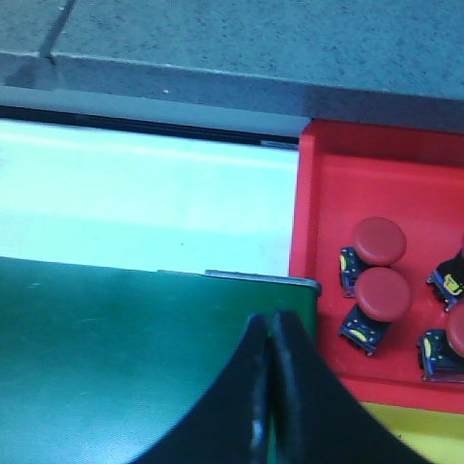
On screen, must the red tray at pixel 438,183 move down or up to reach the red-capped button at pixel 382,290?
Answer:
down
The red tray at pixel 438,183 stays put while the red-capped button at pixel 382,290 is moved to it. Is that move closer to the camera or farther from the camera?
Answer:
farther
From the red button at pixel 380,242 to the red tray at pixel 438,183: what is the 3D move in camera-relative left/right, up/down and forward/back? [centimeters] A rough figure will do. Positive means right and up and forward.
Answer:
[+8, +5, +12]
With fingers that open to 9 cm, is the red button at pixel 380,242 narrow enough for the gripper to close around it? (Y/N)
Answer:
Y
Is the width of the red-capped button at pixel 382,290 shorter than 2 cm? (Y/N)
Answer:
N
